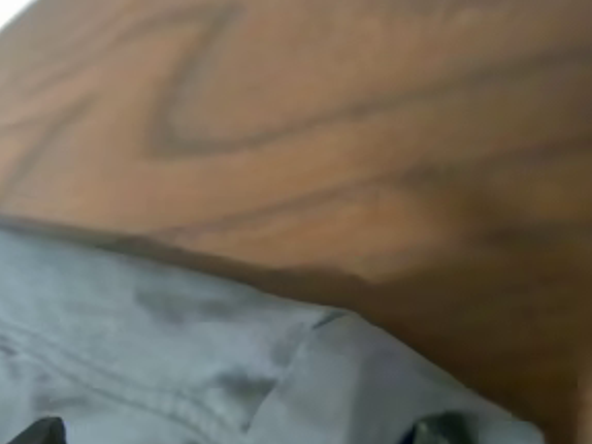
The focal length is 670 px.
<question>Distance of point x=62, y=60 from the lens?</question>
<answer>26.1cm.</answer>
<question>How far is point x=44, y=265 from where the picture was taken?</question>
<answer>23.7cm or so.</answer>
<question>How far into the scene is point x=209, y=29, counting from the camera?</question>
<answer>It's 20.7cm away.</answer>
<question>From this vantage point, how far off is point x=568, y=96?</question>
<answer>Around 13.5cm.</answer>
